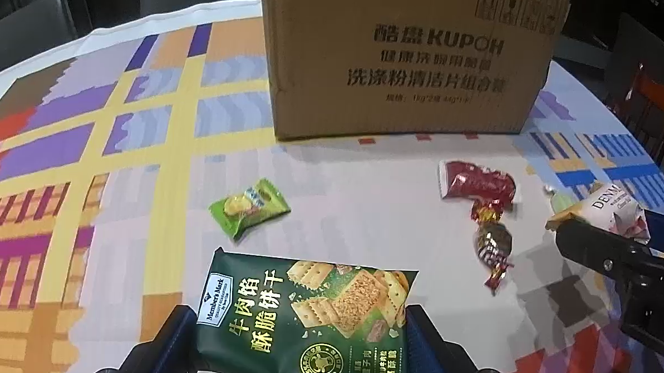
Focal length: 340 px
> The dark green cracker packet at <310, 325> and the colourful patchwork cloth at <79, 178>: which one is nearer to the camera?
dark green cracker packet
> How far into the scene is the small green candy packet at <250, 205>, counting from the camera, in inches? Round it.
8
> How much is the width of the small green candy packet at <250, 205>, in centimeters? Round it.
2
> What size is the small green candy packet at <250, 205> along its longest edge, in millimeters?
46
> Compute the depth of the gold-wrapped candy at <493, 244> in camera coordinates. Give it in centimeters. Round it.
18
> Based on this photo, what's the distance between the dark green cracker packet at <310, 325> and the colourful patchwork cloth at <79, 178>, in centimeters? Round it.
25
